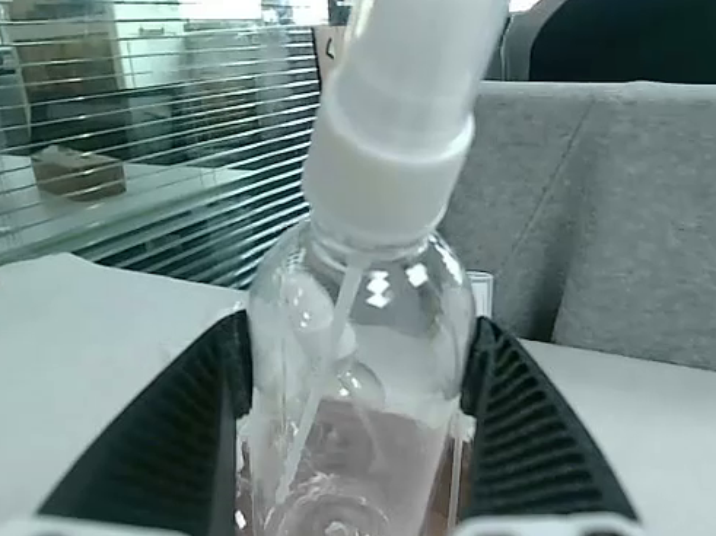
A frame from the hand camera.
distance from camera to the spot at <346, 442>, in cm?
Approximately 13.1 centimeters
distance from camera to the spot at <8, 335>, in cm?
Approximately 61.2 centimeters
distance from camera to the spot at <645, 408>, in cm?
Approximately 40.5 centimeters
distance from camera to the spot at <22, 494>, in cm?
Approximately 39.5 centimeters
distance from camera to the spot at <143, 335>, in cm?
Approximately 59.1 centimeters
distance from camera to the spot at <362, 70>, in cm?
Approximately 9.1 centimeters
